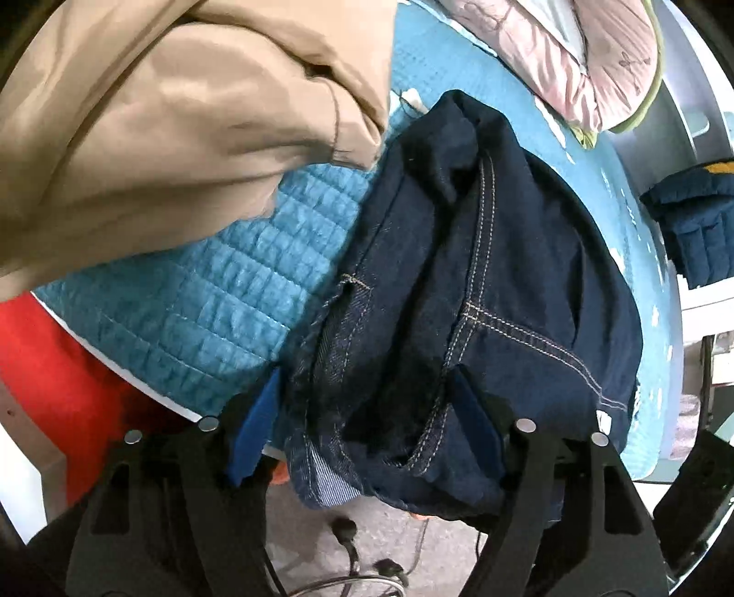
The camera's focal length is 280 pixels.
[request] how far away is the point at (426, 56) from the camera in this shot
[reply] Approximately 0.217 metres.
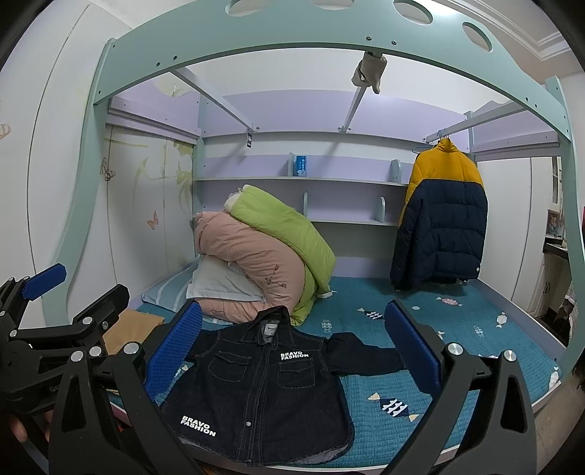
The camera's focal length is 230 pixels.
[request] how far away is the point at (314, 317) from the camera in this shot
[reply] Approximately 0.988 metres.
